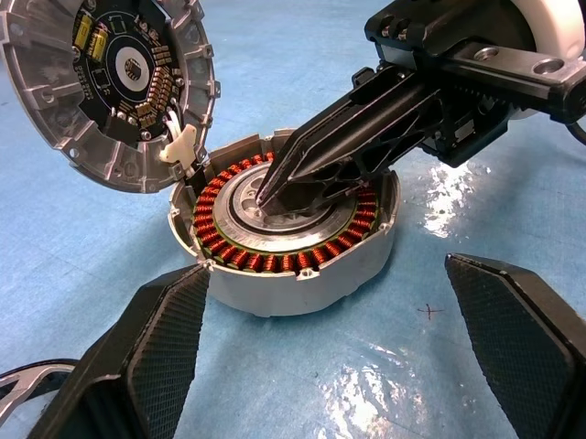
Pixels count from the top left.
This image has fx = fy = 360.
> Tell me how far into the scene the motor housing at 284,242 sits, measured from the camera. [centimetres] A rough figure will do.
13 centimetres.
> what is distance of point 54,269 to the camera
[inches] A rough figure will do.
7 inches.
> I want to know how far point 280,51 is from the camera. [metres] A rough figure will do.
0.35 metres.
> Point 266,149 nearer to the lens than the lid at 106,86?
No.
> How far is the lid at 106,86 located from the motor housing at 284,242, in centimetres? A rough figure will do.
8 centimetres.
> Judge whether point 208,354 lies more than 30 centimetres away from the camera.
No.
